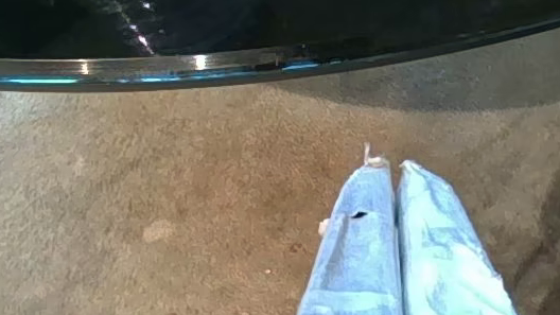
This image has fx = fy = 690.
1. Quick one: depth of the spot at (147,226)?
62.3 centimetres.
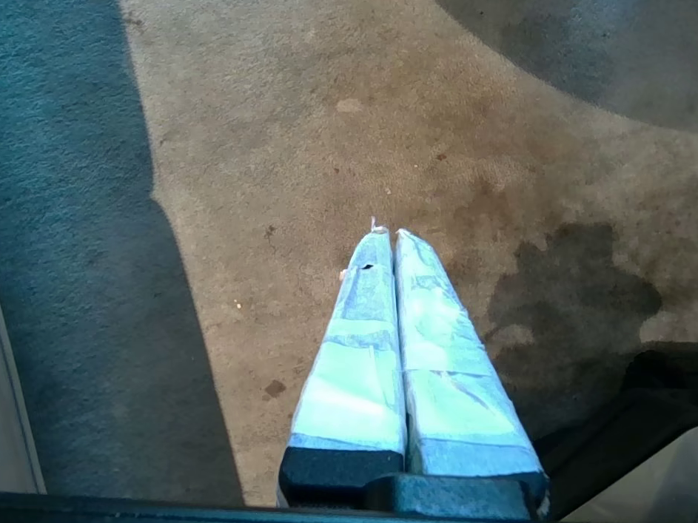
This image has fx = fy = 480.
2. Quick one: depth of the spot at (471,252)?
56.5 centimetres.
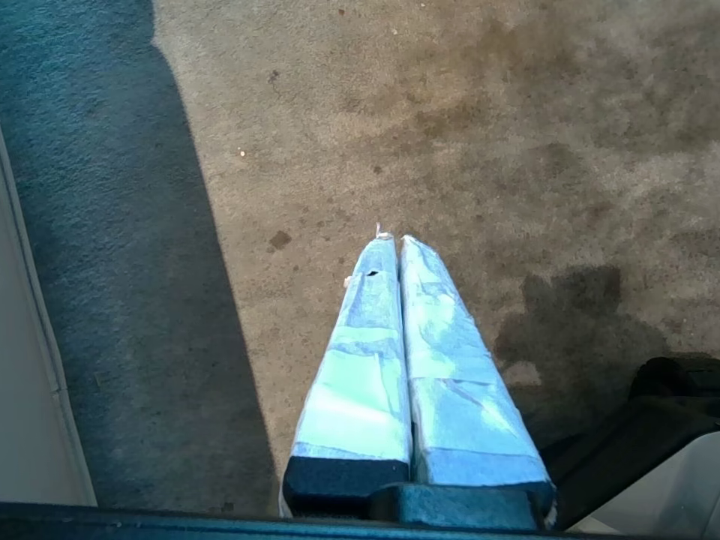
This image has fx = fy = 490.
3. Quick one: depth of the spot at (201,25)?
56.3 centimetres.
